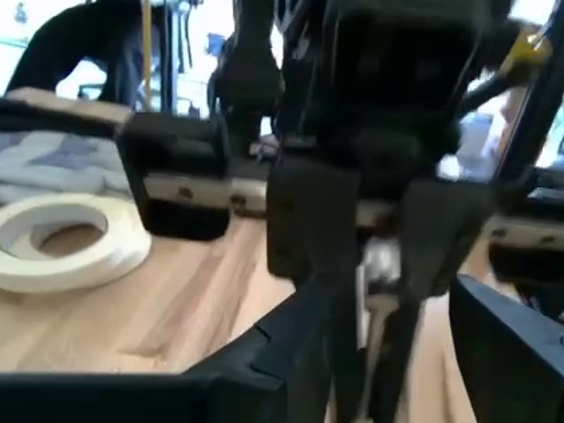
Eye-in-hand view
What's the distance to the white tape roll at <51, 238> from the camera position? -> About 44.1 cm.
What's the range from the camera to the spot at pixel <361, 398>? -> About 11.9 cm.
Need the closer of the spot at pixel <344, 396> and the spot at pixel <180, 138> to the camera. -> The spot at pixel <344, 396>.
